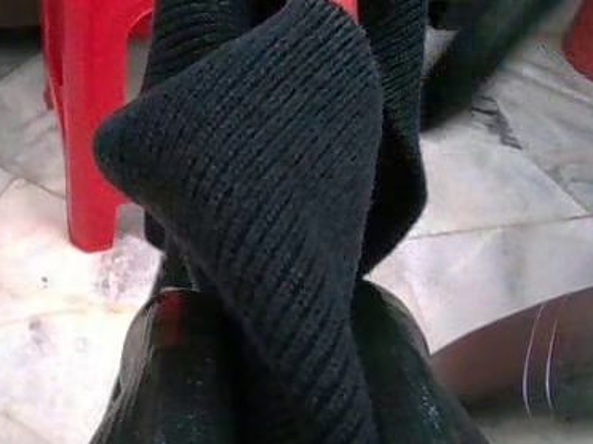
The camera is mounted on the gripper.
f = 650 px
Can you tell how far the surface at (x=149, y=149) is from the camera in mm? Format: JSON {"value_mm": 68}
From the camera, how far is the surface at (x=545, y=133) in mm? Format: JSON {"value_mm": 1178}
What depth does the camera see the surface at (x=91, y=384) at in mm? Format: JSON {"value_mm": 775}
is the camera less than 2000 mm away from the surface at (x=558, y=107)
Format: JSON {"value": true}
